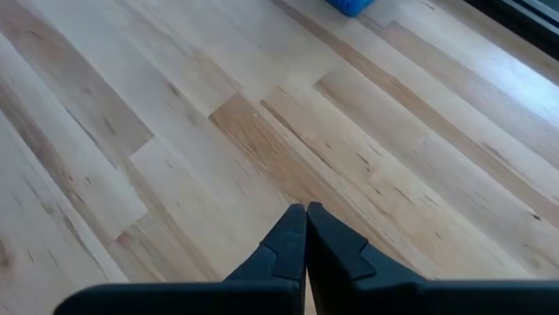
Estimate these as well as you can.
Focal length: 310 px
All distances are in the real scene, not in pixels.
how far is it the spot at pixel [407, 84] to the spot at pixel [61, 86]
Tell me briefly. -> 0.326 m
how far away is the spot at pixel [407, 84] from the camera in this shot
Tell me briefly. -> Looks like 0.290 m.
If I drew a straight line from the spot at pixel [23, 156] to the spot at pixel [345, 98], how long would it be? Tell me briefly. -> Looks like 0.290 m.
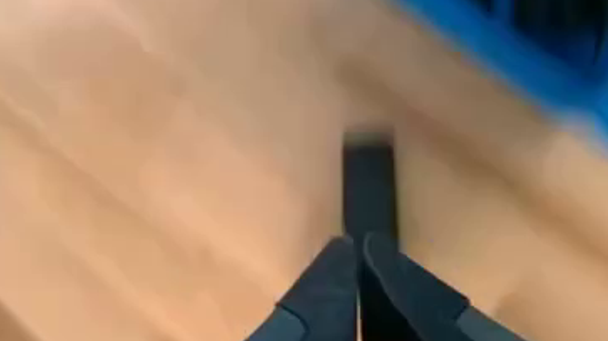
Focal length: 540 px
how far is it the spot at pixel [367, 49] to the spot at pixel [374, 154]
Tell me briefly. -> 0.047 m
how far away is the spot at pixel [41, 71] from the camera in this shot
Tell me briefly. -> Looks like 0.255 m.
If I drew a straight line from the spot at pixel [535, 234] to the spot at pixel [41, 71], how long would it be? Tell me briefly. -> Looks like 0.230 m.
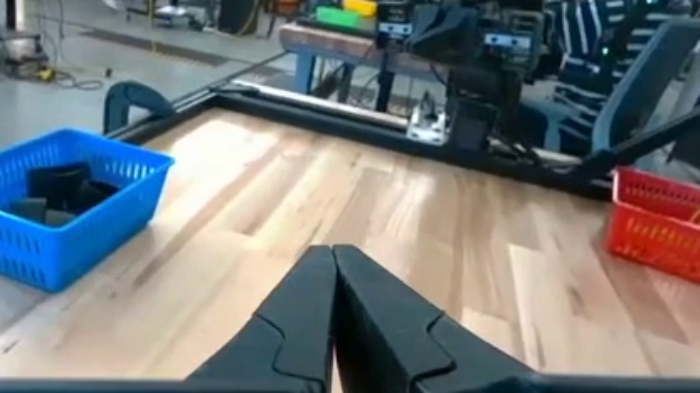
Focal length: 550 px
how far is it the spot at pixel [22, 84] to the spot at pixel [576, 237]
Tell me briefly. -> 3.738 m
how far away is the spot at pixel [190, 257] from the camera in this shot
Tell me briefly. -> Looks like 0.416 m.
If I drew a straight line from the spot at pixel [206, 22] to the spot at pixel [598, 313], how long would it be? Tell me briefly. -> Looks like 5.676 m.
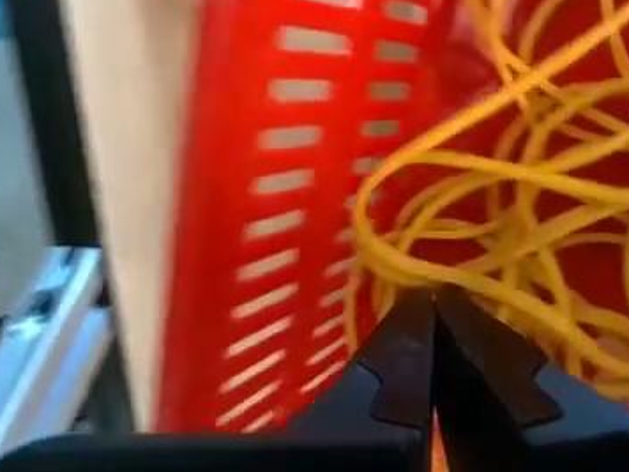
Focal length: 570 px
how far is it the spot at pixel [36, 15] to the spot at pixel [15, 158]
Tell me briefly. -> 1.456 m
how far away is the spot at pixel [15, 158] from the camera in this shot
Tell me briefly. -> Looks like 1.458 m.
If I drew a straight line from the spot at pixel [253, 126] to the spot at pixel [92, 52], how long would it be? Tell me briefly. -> Looks like 0.086 m.
